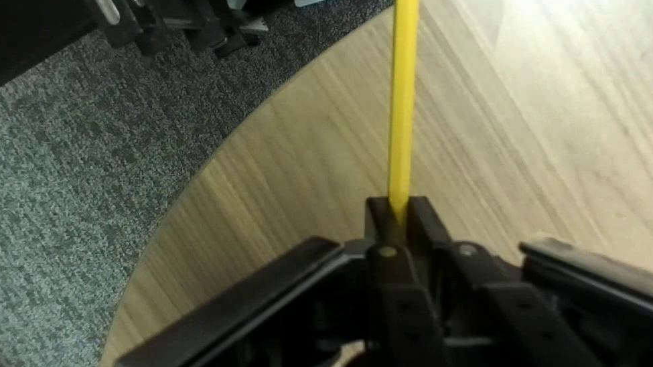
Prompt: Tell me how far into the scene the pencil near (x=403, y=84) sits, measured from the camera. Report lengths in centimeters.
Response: 15.2

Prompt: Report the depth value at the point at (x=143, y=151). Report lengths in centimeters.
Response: 110.7

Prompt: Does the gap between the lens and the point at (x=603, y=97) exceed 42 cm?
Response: No

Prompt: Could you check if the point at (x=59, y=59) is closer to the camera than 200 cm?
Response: Yes

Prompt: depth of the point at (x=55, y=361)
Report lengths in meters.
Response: 1.315

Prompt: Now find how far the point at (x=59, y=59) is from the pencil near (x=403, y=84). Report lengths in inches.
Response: 44.6

